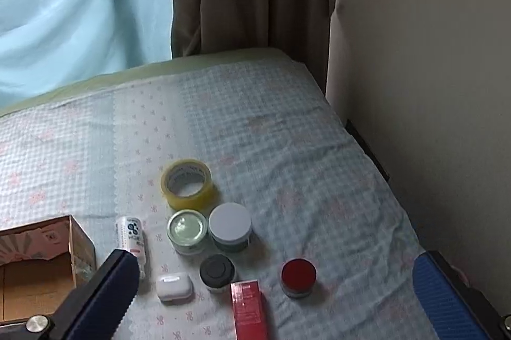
the small red-lidded jar @ x=298, y=276 - width	2.1 inches.
camera range to the black-lidded jar @ x=216, y=268	18.3 inches.
